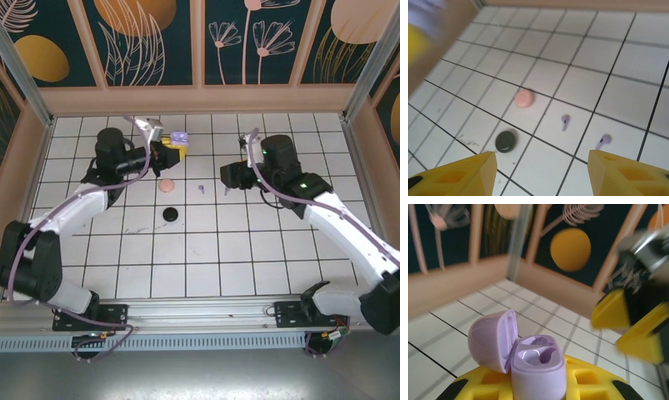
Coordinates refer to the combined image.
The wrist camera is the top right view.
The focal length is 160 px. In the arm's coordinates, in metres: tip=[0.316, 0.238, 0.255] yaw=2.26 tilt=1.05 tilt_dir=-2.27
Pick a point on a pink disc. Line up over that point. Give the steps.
Pink disc: at (524, 98)
Spot straight below the gripper: (582, 185)
Offset right in the picture: about -0.108 m
Offset up in the picture: about 0.190 m
Picture right, in the arm's axes = (cos(yaw), sin(yaw)) = (cos(2.26), sin(2.26)) = (-0.636, 0.772)
Picture up, in the arm's axes = (-sin(yaw), cos(yaw)) = (-0.772, -0.636)
Move = offset right * picture right + offset up * picture up = -0.108 * (-0.636, 0.772) + 0.190 * (-0.772, -0.636) = (-0.078, -0.204) m
Goal = tip + move = (0.316, 0.238) + (-0.078, -0.204) = (0.238, 0.034) m
Distance to move = sqrt((-0.078)^2 + (-0.204)^2) = 0.218 m
Lined up before the move (within 0.02 m)? 0.218 >= 0.02, so no
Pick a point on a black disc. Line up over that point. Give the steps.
Black disc: at (506, 140)
Spot straight below the gripper: (582, 185)
Offset right in the picture: about -0.152 m
Offset up in the picture: about 0.093 m
Picture right, in the arm's axes = (cos(yaw), sin(yaw)) = (cos(2.26), sin(2.26)) = (-0.636, 0.772)
Picture up, in the arm's axes = (-sin(yaw), cos(yaw)) = (-0.772, -0.636)
Move = offset right * picture right + offset up * picture up = -0.152 * (-0.636, 0.772) + 0.093 * (-0.772, -0.636) = (0.025, -0.176) m
Goal = tip + move = (0.316, 0.238) + (0.025, -0.176) = (0.341, 0.062) m
Distance to move = sqrt(0.025^2 + (-0.176)^2) = 0.178 m
Lined up before the move (within 0.02 m)? 0.178 >= 0.02, so no
